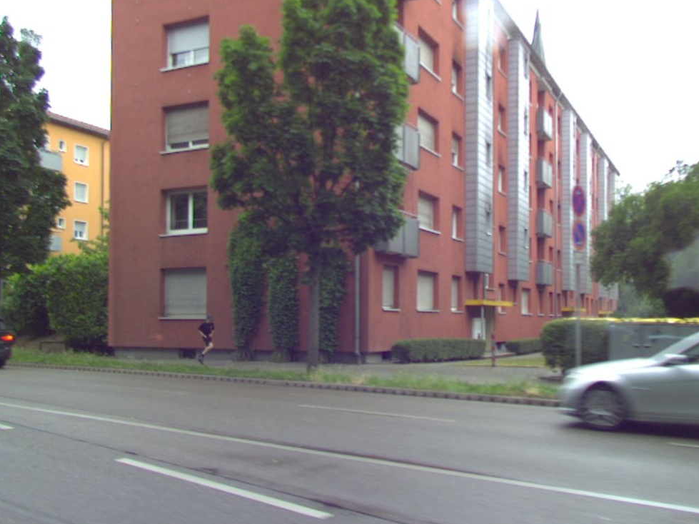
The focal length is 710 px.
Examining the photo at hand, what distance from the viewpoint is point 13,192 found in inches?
986

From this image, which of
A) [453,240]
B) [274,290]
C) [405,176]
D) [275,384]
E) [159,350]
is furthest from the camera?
[453,240]

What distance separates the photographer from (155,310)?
24.5 meters

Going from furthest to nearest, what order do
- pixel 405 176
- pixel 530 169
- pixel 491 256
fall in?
pixel 530 169, pixel 491 256, pixel 405 176

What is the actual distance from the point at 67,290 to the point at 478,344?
50.3 feet

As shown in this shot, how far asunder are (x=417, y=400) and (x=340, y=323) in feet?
25.7

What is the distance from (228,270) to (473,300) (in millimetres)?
11040

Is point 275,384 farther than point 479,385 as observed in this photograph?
Yes

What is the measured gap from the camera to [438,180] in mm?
25925

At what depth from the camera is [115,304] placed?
83.1 feet

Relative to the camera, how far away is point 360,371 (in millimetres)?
18598

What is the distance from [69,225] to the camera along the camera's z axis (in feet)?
176

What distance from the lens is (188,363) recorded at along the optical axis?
19.5 metres

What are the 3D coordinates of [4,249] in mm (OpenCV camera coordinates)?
(-12148, -387, 25928)

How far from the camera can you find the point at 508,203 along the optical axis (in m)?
33.9

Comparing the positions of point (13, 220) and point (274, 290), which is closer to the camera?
point (274, 290)

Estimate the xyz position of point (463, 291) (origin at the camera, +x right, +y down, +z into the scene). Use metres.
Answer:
(4.53, 1.15, 27.99)

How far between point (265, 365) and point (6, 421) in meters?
11.6

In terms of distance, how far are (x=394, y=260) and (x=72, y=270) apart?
12635 mm

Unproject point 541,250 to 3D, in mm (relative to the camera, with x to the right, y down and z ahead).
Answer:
(11102, -624, 40591)

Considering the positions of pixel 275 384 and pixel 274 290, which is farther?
pixel 274 290

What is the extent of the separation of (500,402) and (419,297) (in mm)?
11944

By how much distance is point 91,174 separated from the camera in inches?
2189
